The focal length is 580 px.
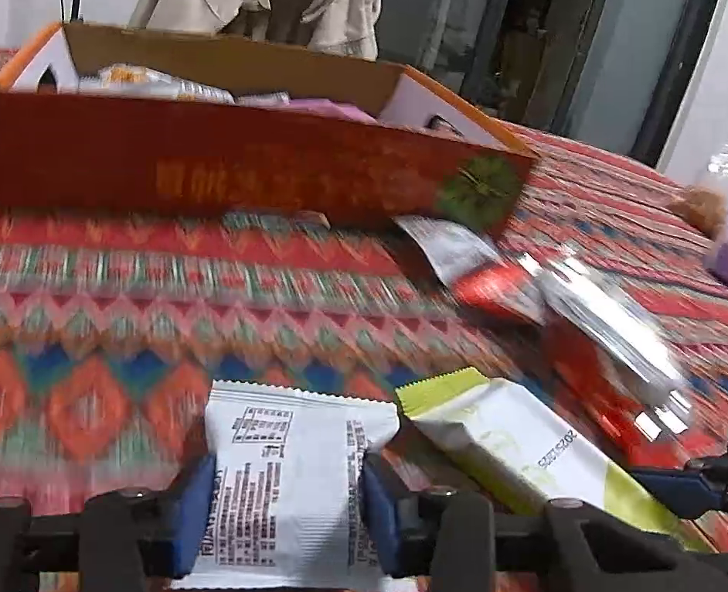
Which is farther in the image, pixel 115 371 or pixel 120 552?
pixel 115 371

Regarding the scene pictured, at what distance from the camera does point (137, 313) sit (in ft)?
0.750

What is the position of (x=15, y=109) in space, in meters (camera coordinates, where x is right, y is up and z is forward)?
(-0.166, 0.094, 0.233)

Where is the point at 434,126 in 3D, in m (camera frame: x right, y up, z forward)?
(0.062, 0.142, 0.471)

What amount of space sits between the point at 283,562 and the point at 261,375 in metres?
0.102

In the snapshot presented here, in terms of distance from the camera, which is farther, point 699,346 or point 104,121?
point 699,346

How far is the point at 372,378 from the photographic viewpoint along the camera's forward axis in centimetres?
23.8

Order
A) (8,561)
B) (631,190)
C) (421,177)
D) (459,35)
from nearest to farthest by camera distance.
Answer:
(8,561), (421,177), (631,190), (459,35)

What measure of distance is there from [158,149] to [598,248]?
0.358 m

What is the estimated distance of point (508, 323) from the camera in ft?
1.009

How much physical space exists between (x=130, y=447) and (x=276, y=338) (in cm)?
8.5

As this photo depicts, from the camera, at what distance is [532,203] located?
0.505 meters

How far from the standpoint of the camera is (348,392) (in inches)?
8.90

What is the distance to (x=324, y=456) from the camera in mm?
145

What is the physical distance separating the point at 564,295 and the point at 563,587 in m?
0.226

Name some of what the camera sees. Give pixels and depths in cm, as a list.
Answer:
- red packet (494, 290): 29.1 cm
- silver foil bag (614, 319): 27.6 cm
- orange cardboard box (248, 166): 29.8 cm
- white snack packet (286, 491): 13.4 cm

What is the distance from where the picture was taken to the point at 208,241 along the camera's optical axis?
291 millimetres

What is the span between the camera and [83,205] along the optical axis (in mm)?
278
